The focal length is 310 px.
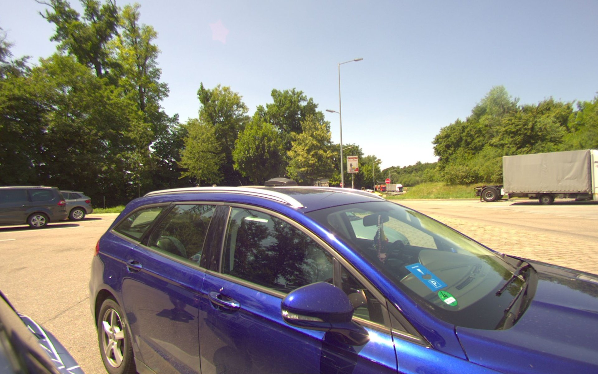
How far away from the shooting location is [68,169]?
24.2 metres

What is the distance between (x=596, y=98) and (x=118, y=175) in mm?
51116

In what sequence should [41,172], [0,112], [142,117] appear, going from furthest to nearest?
[142,117] → [41,172] → [0,112]

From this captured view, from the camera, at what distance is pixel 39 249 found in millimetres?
8150

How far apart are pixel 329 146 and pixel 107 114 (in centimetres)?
1892

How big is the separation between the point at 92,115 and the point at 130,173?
5700mm

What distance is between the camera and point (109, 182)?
29.3 metres

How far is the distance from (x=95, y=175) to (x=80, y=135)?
143 inches

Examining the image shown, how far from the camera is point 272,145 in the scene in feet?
114

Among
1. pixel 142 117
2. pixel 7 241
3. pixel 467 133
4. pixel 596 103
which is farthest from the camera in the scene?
pixel 467 133

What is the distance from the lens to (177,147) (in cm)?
3924

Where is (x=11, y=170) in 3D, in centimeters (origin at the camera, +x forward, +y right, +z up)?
(2084, -1900, 103)

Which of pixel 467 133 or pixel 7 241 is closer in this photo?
pixel 7 241

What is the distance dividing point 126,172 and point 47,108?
7.95 m

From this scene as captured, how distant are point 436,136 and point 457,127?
11.9 feet

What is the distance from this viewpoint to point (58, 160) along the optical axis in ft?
80.7

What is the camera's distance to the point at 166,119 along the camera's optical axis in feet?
141

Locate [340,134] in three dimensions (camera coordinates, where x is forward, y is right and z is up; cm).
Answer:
(2701, 398, 437)

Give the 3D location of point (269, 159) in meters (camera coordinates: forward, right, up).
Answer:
(35.76, -2.80, 3.01)

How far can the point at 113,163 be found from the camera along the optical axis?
28.4 meters

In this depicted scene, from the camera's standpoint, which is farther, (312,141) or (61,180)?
(61,180)

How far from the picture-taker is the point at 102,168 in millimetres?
24394

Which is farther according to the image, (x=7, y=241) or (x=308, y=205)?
(x=7, y=241)
